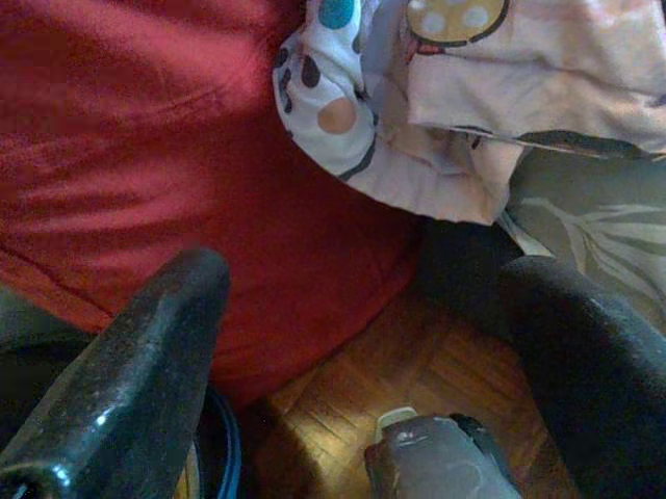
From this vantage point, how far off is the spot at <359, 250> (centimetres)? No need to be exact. around 50 cm
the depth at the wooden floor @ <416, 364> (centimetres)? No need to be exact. around 59 cm
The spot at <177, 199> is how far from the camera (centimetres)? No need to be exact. around 28 cm
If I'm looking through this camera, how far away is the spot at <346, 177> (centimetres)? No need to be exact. around 31 cm
